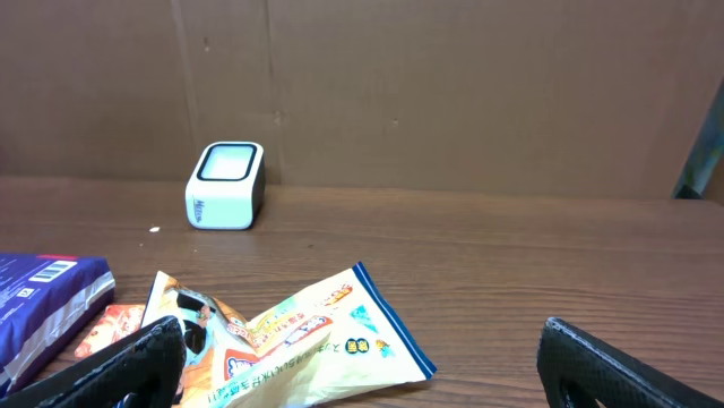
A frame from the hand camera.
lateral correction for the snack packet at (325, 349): Left
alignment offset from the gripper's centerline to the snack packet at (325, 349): 0.025 metres to the left and 0.137 metres down
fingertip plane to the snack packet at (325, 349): 0.126 metres
